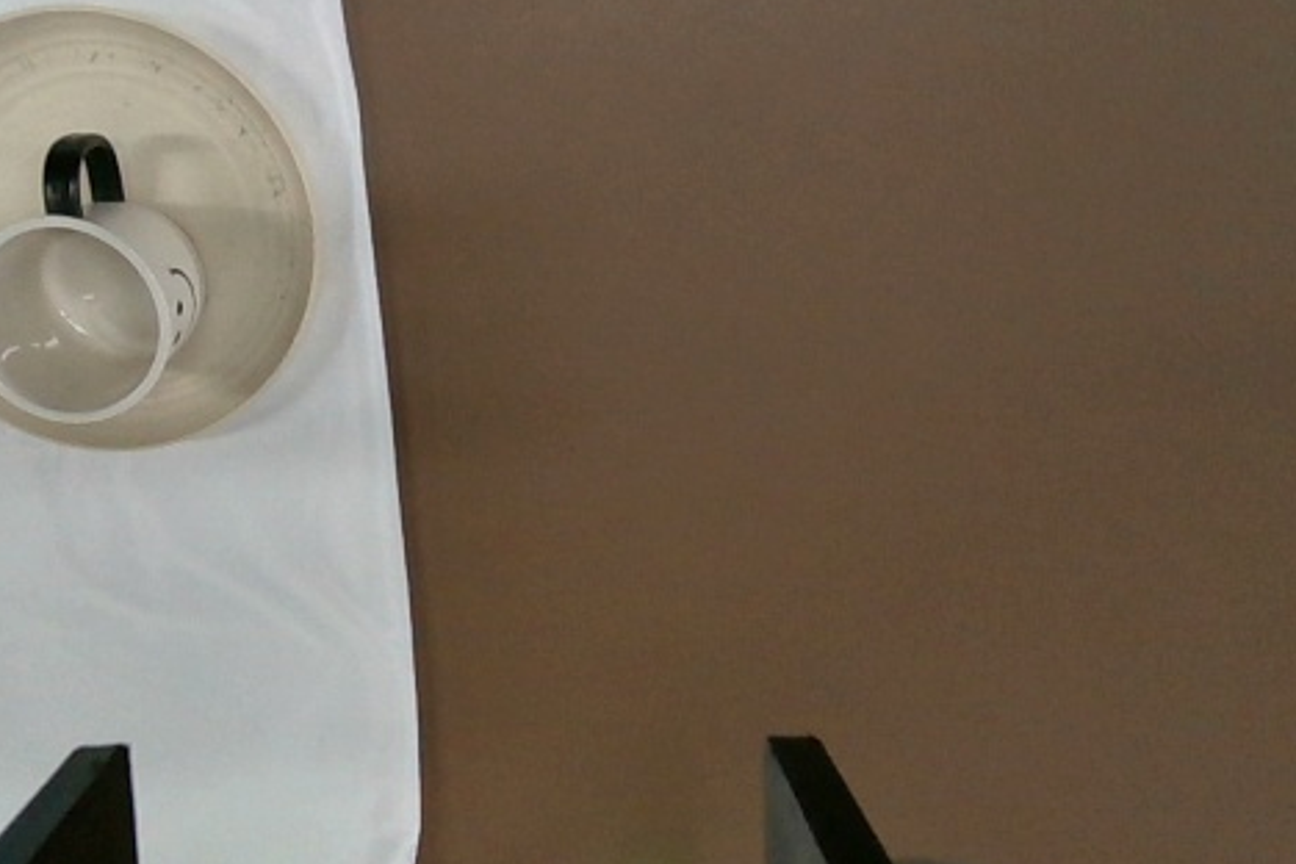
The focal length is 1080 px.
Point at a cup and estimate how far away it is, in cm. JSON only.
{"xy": [81, 297], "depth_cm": 56.2}
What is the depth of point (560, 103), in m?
0.546
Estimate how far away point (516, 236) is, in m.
0.564
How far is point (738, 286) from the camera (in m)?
0.574
